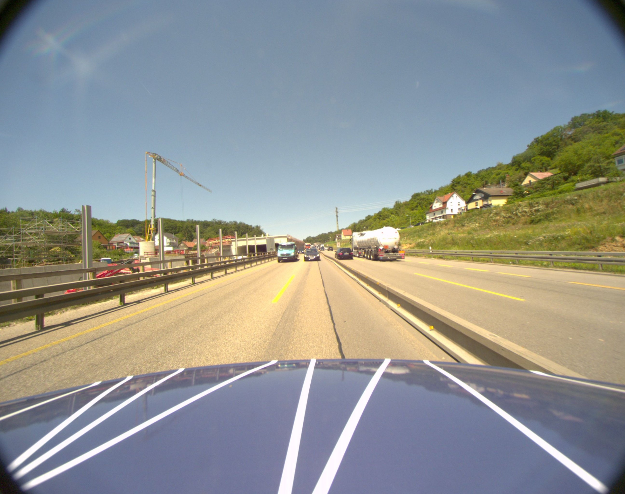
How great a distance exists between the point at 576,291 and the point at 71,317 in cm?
1495

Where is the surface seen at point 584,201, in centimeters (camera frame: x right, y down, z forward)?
(3617, -637, 2933)

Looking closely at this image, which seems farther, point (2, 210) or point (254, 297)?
point (2, 210)

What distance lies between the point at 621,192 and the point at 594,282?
33.3 metres

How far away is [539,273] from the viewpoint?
441 inches

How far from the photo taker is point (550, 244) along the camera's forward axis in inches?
647

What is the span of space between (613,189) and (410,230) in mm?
47531

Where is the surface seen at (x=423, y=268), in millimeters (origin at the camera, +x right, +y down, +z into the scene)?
(7365, 1290, 14720)

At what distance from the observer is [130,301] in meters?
7.85

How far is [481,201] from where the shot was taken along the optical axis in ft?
238

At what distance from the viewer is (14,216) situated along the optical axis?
6291cm

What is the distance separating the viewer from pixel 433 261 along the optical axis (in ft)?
67.5

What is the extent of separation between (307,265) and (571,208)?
3734 cm

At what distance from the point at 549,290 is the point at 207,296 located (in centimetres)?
1196

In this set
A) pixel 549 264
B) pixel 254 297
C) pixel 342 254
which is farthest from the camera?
pixel 342 254

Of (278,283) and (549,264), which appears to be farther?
(549,264)

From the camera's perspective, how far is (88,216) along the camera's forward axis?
10420 mm

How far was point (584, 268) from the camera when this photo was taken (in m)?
10.6

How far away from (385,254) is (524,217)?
3179 centimetres

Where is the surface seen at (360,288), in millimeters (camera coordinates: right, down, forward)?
(1762, 1463, 8265)

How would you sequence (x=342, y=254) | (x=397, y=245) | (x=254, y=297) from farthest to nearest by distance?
(x=342, y=254) > (x=397, y=245) > (x=254, y=297)

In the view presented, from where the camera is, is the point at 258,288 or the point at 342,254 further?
the point at 342,254

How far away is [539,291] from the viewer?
7052mm
